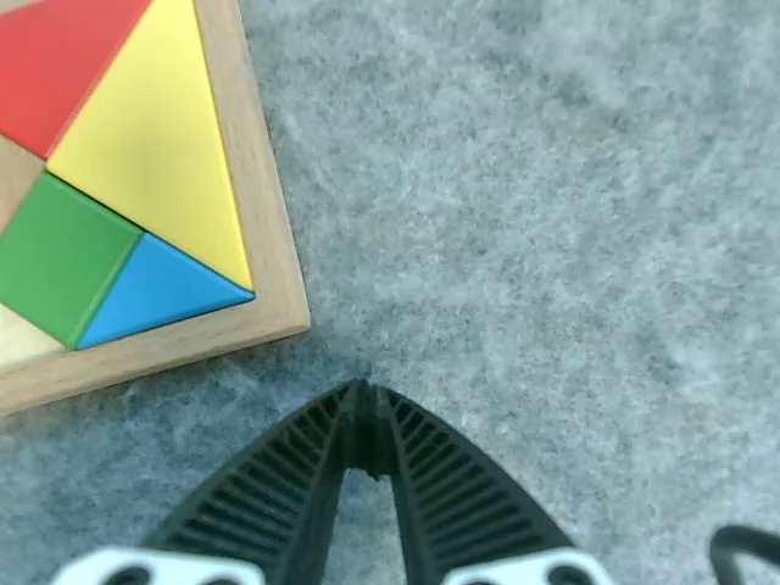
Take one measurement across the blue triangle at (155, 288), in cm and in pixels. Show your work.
Physical size ≈ 2.3 cm
Edge pixels: (141, 238), (166, 323)
Size in pixels = √((166 − 141)² + (323 − 238)²) = 89 px
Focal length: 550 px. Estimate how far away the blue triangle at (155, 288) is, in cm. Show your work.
Distance from the camera = focal length × physical size / size in pixels = 550 × 2.3 / 89 = 14.2 cm
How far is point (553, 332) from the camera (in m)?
0.131
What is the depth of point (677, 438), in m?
0.124
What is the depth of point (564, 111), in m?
0.138
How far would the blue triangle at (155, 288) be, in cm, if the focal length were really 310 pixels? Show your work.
Distance from the camera = focal length × physical size / size in pixels = 310 × 2.3 / 89 = 8.0 cm
